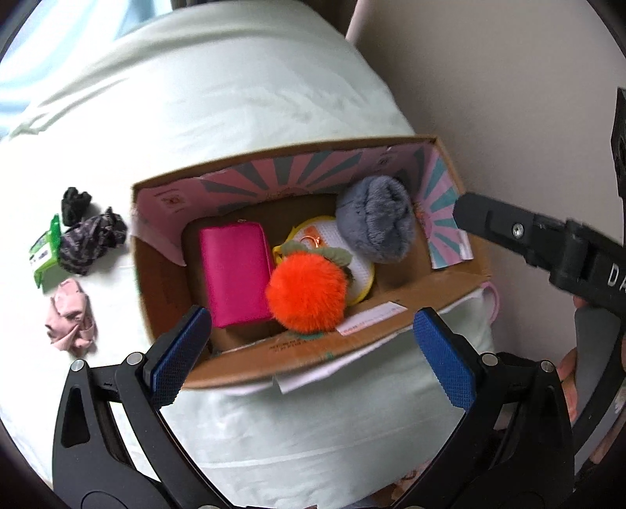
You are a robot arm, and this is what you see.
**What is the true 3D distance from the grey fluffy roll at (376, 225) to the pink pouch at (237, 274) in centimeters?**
14.0 centimeters

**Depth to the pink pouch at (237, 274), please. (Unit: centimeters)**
The depth is 21.8 centimeters.

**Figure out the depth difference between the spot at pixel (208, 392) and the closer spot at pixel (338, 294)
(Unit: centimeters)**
Roughly 3.3 centimeters.

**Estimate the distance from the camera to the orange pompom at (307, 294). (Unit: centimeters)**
Roughly 19.7 centimeters from the viewpoint.

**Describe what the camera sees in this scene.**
An open cardboard box with a patterned lining sits on a pale sheet, holding a bright pink rectangular item, a fluffy orange ball, a grey fluffy bundle and a round white item with a yellow edge. To the left of the box lie a small green packet and some bunched-up dark and pink fabric. Black gripper fingers with blue pads reach in from the bottom of the view.

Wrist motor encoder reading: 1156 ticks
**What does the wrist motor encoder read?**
The wrist motor encoder reads 1156 ticks.

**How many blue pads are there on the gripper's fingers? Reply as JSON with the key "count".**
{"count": 2}

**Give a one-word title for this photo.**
Box

